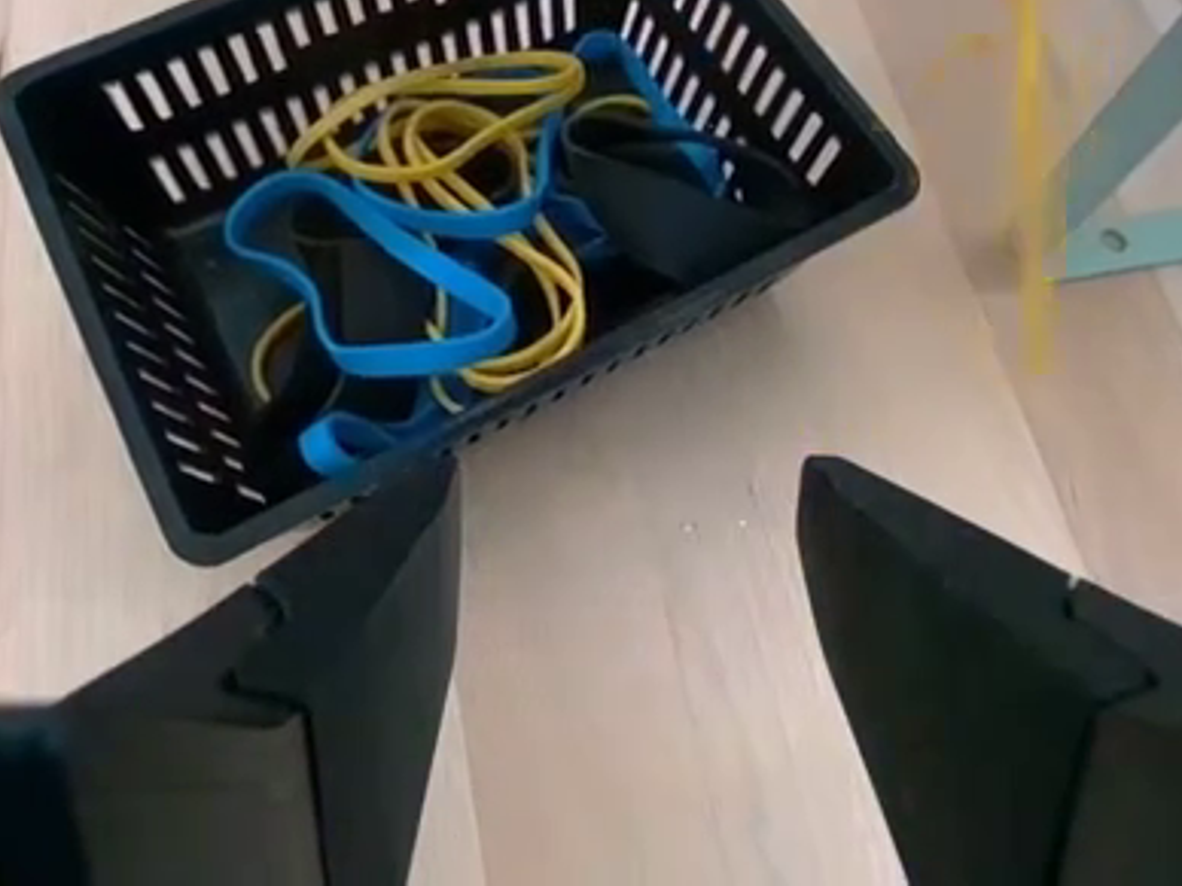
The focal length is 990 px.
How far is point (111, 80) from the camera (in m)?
0.21
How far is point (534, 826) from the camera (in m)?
0.20
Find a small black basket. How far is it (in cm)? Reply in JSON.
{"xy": [150, 120], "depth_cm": 22.1}
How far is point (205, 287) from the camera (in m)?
0.24
